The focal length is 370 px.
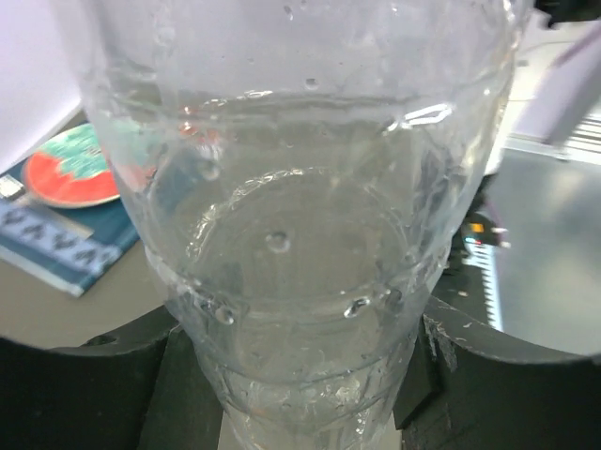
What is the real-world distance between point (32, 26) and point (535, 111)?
3.251ft

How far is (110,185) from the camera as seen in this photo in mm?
619

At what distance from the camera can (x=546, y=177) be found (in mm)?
721

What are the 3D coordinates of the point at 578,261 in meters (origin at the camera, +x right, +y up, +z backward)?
(0.447, -0.058, -0.592)

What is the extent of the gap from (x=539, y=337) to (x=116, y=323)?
57.6 cm

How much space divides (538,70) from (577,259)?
14.62 inches

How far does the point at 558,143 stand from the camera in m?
0.769

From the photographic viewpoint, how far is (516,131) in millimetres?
795

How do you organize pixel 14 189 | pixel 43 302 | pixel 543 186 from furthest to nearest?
pixel 543 186 > pixel 14 189 > pixel 43 302

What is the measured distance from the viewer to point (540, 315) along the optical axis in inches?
20.70

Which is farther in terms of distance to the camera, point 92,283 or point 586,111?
point 586,111

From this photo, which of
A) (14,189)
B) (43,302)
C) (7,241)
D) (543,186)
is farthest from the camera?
(543,186)

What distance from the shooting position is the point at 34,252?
1.776ft

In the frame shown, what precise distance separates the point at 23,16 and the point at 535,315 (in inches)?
38.67

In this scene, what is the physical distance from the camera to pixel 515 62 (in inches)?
14.67

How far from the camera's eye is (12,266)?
52.7 centimetres

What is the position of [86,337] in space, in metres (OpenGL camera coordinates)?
(-0.281, -0.145, -0.467)

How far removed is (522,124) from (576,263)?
34.2 cm

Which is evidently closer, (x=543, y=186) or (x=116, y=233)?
(x=116, y=233)

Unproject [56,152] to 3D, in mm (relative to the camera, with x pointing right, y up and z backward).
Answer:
(-451, 133, -659)

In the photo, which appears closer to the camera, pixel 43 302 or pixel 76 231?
pixel 43 302

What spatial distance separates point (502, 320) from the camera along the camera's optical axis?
1.700ft

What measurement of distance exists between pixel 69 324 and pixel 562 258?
74.4 centimetres
